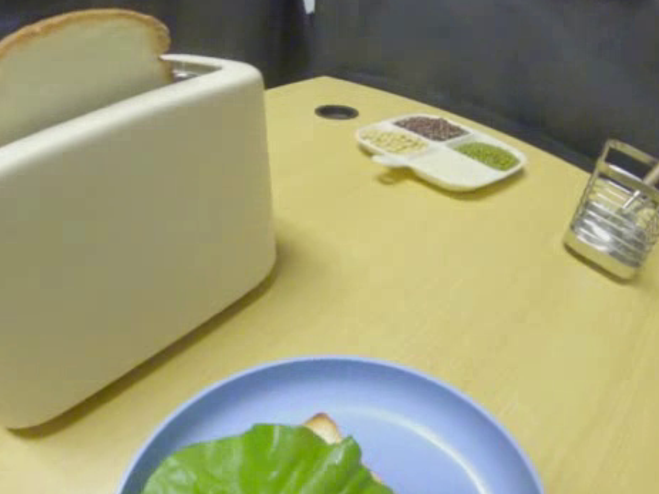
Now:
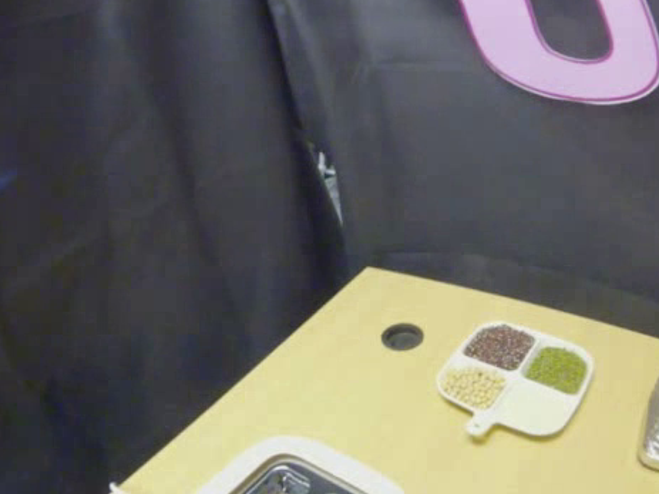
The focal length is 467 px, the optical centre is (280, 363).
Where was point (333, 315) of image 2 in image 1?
[276, 94]
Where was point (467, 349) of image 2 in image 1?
[397, 122]
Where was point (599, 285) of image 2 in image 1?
[555, 136]
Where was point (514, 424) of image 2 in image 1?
[428, 173]
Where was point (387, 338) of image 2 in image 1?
[321, 111]
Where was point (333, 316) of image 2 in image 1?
[276, 94]
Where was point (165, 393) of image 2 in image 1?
hidden
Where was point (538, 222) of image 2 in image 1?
[504, 66]
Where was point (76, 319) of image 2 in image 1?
hidden
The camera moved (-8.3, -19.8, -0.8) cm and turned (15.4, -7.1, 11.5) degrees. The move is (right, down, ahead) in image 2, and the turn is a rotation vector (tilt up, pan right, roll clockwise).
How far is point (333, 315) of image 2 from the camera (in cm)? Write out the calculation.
Match in image 1: (276, 94)
Lens distortion: too large to triangulate
Depth by eye ~ 69.9 cm
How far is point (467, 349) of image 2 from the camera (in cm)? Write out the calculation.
Match in image 1: (397, 122)
Lens distortion: too large to triangulate
Depth by eye ~ 53.7 cm
